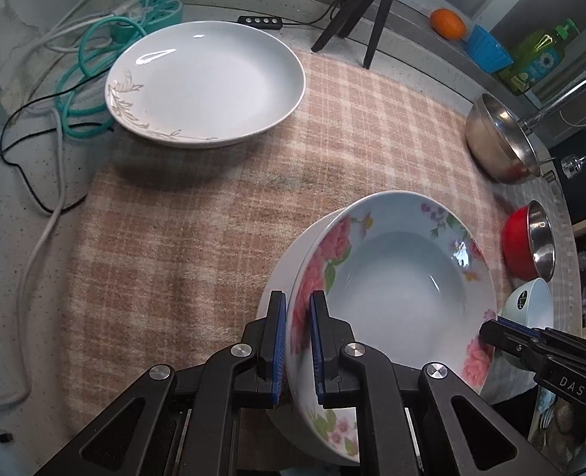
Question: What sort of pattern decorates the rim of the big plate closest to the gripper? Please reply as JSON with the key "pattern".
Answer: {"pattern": "floral"}

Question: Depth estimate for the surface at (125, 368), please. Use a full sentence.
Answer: The z-distance from the camera to the surface at (125, 368) is 13.9 cm.

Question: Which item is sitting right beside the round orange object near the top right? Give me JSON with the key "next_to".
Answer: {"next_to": "a blue cup-like object"}

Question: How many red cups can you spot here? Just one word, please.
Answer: One

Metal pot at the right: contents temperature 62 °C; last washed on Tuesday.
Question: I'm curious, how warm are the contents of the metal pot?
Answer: 62 °C

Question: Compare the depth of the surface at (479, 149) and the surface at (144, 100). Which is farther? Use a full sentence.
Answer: Comparing the surface at (144, 100) and the surface at (479, 149), the more distant object is the surface at (479, 149).

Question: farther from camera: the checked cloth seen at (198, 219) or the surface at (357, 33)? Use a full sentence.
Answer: Checking the checked cloth seen at (198, 219) against the surface at (357, 33), the farther from the camera turns out to be the surface at (357, 33).

